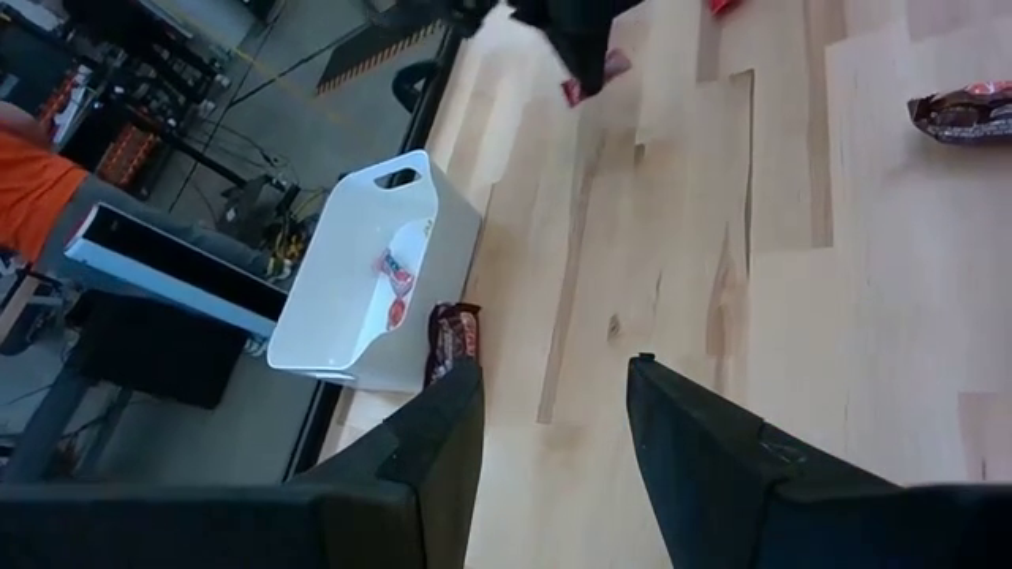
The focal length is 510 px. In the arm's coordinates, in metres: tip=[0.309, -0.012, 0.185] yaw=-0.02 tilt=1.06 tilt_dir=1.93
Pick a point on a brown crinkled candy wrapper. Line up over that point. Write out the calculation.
Brown crinkled candy wrapper: pixel (965, 117)
Where the gripper would land: (756, 521)
Error right in the picture ≈ 0.146 m
Error up in the picture ≈ 0.164 m
Picture right, in the arm's axes = (cos(yaw), sin(yaw)) = (cos(-0.02), sin(-0.02)) = (1.000, -0.020)
Picture up, in the arm's axes = (-sin(yaw), cos(yaw)) = (0.020, 1.000)
Move = error right * picture right + error up * picture up = 0.146 * (1.000, -0.020) + 0.164 * (0.020, 1.000) = (0.149, 0.161) m
New position = tip + move = (0.309, -0.012) + (0.149, 0.161) = (0.458, 0.149) m
Distance to move = sqrt(0.149^2 + 0.161^2) = 0.219 m
Lined up already (within 0.02 m)? 0.219 >= 0.02, so no
